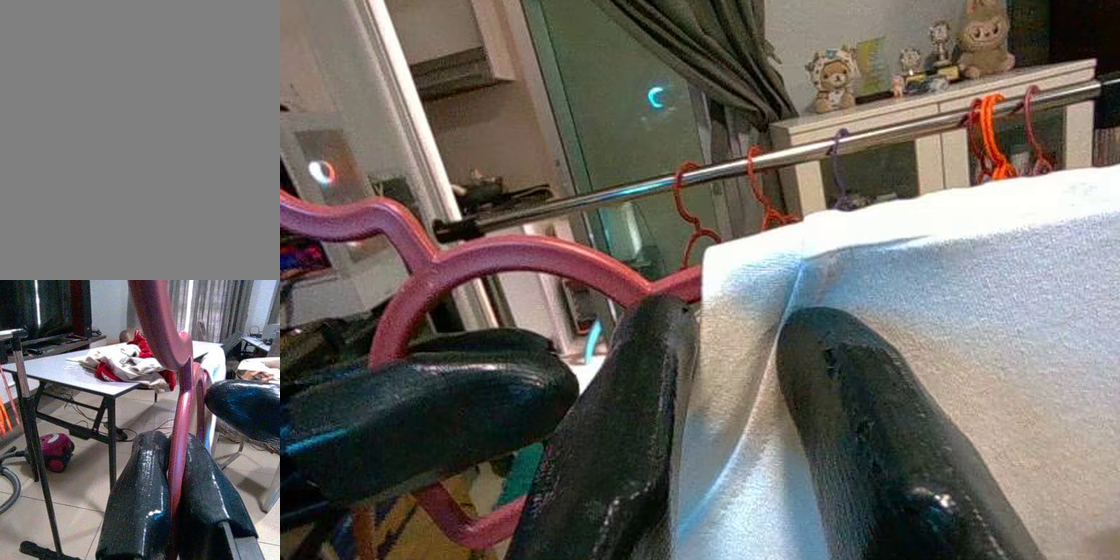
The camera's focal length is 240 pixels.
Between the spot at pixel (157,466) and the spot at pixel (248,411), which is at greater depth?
The spot at pixel (248,411).
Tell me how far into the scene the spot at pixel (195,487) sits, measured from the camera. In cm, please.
About 6.2 centimeters.
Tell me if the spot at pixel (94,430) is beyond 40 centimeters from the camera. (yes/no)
Yes.
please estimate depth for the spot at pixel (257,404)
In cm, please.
About 10.6 centimeters.
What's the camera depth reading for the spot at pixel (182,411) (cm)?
About 8.9 centimeters.
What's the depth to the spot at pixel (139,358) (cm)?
About 93.6 centimeters.
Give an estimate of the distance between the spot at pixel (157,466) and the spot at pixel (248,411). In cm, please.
About 6.3 centimeters.
